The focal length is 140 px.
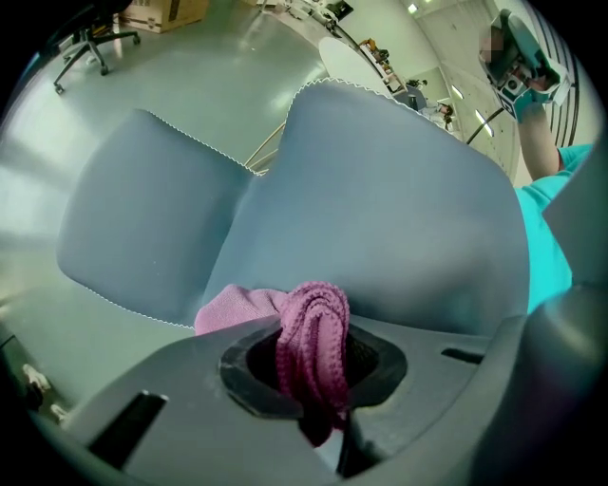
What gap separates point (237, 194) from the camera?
0.287 meters

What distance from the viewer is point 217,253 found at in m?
0.264

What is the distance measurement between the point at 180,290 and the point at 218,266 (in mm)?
99

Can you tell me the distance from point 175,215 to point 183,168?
0.098 m

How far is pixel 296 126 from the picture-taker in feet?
0.561

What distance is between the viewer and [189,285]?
0.235 m

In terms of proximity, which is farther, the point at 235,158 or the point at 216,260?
the point at 235,158

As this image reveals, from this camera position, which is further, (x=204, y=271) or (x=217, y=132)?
(x=217, y=132)

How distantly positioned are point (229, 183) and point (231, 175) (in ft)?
0.068

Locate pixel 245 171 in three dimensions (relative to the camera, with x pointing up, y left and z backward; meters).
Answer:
(0.162, 0.137, -0.296)

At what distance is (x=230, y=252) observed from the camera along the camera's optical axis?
246 millimetres

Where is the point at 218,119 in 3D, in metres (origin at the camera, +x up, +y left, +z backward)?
(0.706, 0.502, -0.598)

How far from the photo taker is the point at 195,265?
242 mm

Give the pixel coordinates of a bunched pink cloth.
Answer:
[313,324]

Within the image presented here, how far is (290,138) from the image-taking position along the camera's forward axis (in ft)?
0.622

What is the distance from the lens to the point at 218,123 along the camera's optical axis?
1.992ft

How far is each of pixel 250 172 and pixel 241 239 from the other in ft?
0.562
